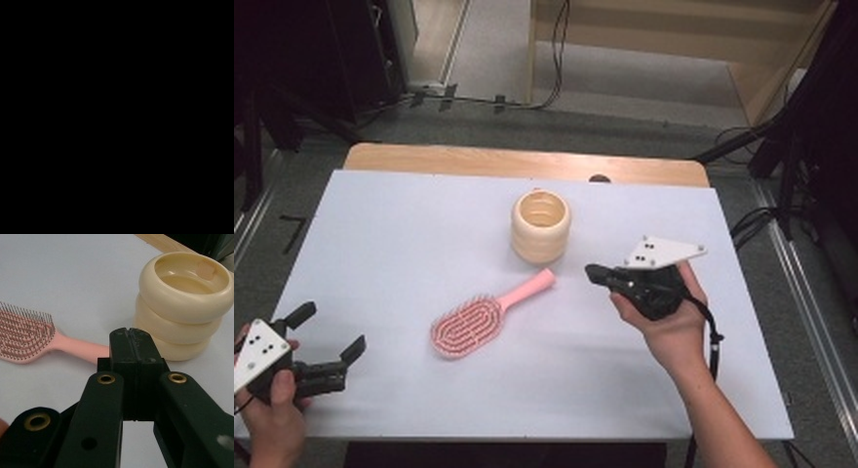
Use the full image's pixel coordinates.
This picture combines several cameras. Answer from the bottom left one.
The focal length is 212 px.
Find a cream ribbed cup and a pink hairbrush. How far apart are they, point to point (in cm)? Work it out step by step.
Cream ribbed cup: pixel (183, 302), depth ≈ 19.5 cm
Pink hairbrush: pixel (11, 333), depth ≈ 27.0 cm
Gap in the image plane ≈ 19.6 cm
Depth gap = 27.0 − 19.5 = 7.5 cm
Total distance = √(gap in the image plane² + depth gap²) = √(19.6² + 7.5²) = 21.0 cm
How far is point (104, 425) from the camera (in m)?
0.055
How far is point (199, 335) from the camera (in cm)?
22.8
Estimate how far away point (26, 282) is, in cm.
35.7
